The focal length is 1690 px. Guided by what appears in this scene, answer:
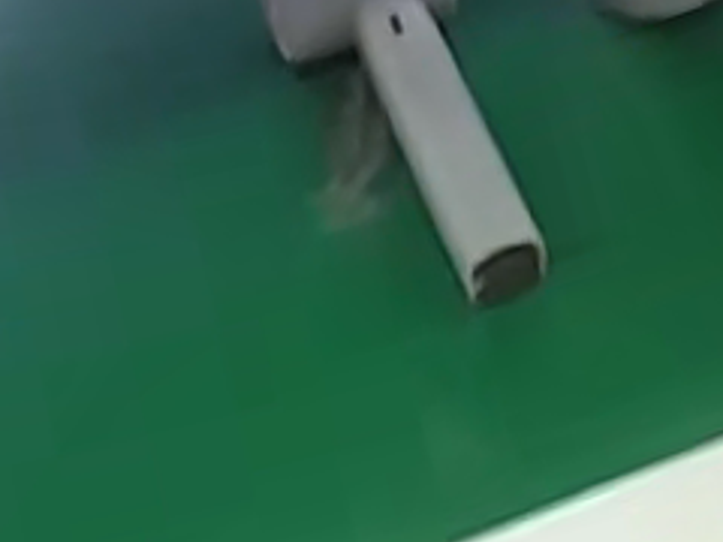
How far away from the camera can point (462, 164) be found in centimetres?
49.3

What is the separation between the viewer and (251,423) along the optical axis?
79.9 cm

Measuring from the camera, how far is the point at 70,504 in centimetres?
77.4

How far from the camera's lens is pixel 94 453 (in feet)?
2.547

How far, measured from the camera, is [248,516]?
805mm

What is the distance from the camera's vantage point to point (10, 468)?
0.761 metres

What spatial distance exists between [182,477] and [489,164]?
1.144ft

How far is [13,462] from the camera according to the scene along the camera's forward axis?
29.97 inches

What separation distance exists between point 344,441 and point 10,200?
0.628 feet

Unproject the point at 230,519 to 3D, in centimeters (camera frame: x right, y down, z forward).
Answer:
(-6.0, 11.4, 80.3)

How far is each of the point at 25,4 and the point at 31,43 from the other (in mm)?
17

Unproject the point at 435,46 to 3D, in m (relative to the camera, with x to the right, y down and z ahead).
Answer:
(0.022, -0.068, 0.509)

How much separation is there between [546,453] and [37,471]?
0.231 m

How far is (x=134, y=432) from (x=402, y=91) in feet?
1.054

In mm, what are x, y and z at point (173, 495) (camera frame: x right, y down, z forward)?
(-85, 102, 793)

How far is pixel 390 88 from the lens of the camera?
51.4cm

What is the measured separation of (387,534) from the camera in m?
0.812

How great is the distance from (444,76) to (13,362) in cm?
31.8
